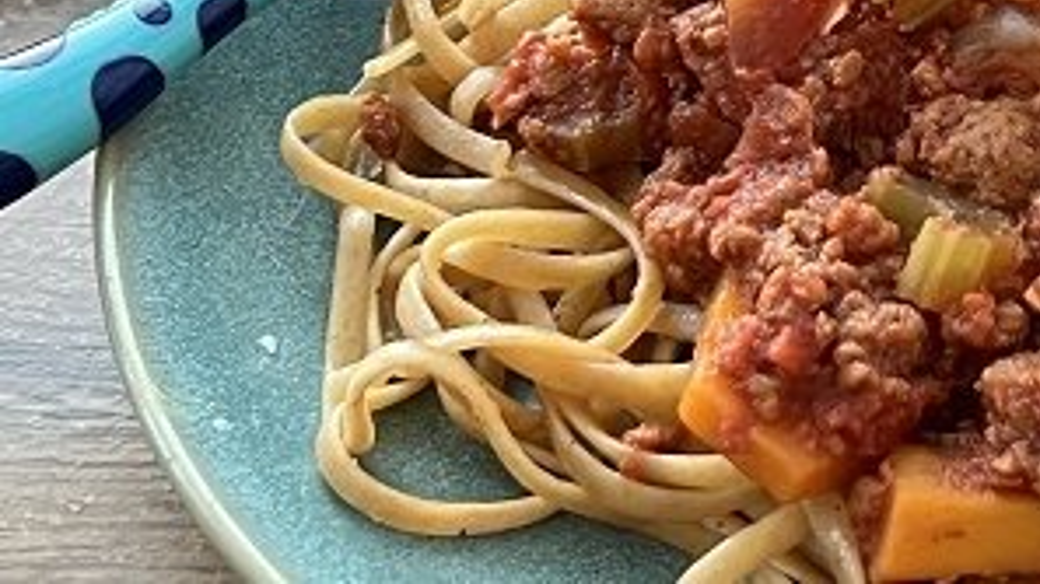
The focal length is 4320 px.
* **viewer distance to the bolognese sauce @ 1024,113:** 21.9 in.
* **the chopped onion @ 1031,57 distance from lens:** 22.1 in.
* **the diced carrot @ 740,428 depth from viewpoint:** 21.0 in.
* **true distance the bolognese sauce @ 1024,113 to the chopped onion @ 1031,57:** 0.4 in.
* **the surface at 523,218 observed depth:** 22.6 in.
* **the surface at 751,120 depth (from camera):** 22.1 in.
